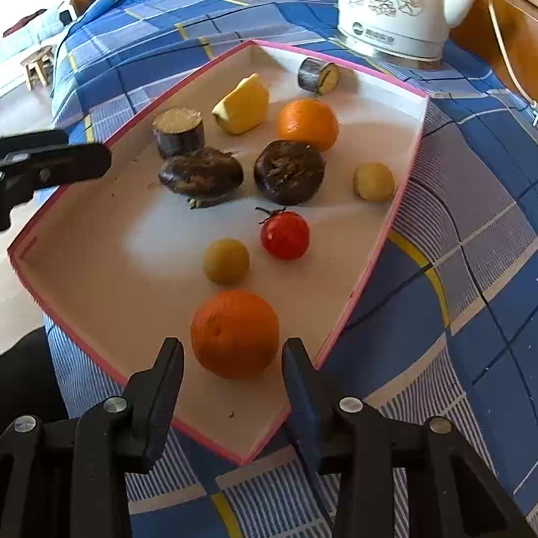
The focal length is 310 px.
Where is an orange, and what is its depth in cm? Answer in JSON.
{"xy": [234, 328], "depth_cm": 11.7}
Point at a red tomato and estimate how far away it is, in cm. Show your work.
Location: (284, 232)
Opposite edges: (279, 258), (291, 211)
Size in pixels = √((291 - 279)² + (258 - 211)²) = 49 px
True size ≈ 2.5 cm
Depth = focal length · true size / size in pixels = 310 · 2.5 / 49 = 15.8 cm
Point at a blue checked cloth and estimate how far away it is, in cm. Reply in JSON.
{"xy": [494, 317], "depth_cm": 14.5}
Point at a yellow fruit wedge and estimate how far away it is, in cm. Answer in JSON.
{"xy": [243, 110], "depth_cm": 20.5}
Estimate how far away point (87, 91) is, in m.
0.268
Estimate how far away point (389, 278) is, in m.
0.150
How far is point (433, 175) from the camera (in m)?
0.186
